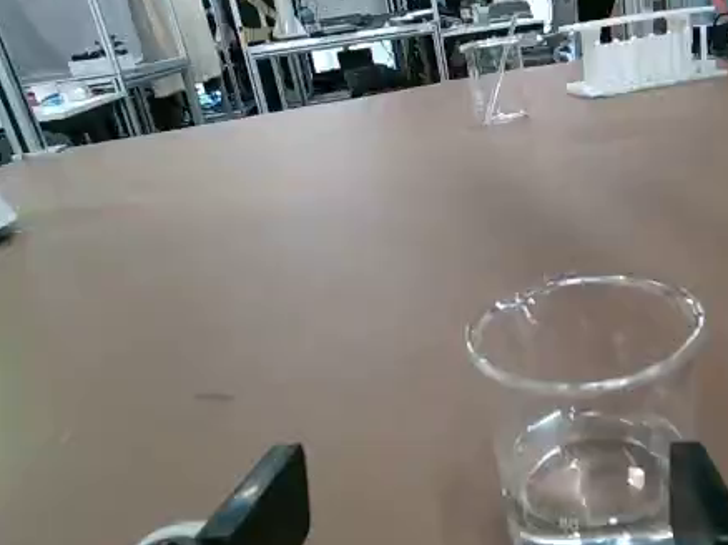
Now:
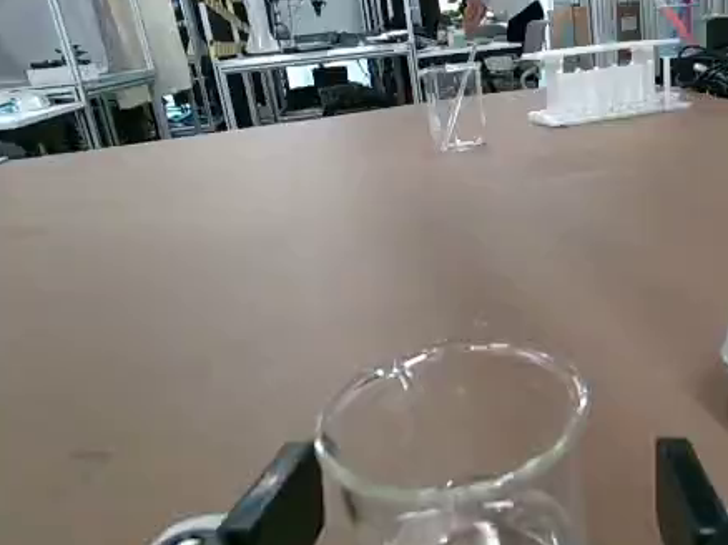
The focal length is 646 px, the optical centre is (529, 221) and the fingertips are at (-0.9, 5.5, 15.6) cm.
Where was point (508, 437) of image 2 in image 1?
[622, 351]
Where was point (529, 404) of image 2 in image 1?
[640, 326]
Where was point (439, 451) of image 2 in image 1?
[563, 364]
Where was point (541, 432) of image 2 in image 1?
[652, 349]
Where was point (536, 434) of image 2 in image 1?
[647, 351]
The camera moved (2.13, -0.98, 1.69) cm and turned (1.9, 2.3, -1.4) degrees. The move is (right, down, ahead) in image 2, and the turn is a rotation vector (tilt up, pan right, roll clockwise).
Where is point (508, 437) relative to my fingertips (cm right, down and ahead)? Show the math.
Same point in image 1: (622, 351)
Lens distortion: small
Corrected for the turn = (622, 351) rotated by (-1.9, -2.3, 1.4) degrees = (593, 375)
Shift in x = 593 - 508 = 85 px
Pixels from centre = 593 - 529 = 64 px
Depth = (focal length * move right - pixels from centre * move ahead) / shift = (646 * 2.13 - 64 * 1.69) / 85 = (1375.98 - 108.16) / 85 = 1267.82 / 85 = 14.9 cm
Right of the camera = (x - centre x) * depth / focal length = (508 - 529) * 14.9 / 646 = -0.5 cm
Down from the camera = (y - centre y) * depth / focal length = (437 - 221) * 14.9 / 646 = 5.0 cm
From the fingertips = (right, down, depth) - fingertips = (-0.5, 5.0, 14.9) - (-0.9, 5.5, 15.6) = (0.4, -0.5, -0.7) cm
Between the fingers? yes
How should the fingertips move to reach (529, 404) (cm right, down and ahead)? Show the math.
Same point in image 1: (640, 326)
Lens distortion: small
Corrected for the turn = (640, 326) rotated by (-1.9, -2.3, 1.4) degrees = (611, 350)
Shift in x = 611 - 529 = 82 px
Pixels from centre = 611 - 529 = 82 px
Depth = (focal length * move right - pixels from centre * move ahead) / shift = (646 * 2.13 - 82 * 1.69) / 82 = (1375.98 - 138.58) / 82 = 1237.4 / 82 = 15.1 cm
Right of the camera = (x - centre x) * depth / focal length = (529 - 529) * 15.1 / 646 = 0.0 cm
Down from the camera = (y - centre y) * depth / focal length = (404 - 221) * 15.1 / 646 = 4.3 cm
From the fingertips = (right, down, depth) - fingertips = (0.0, 4.3, 15.1) - (-0.9, 5.5, 15.6) = (0.9, -1.2, -0.5) cm
Between the fingers? maybe
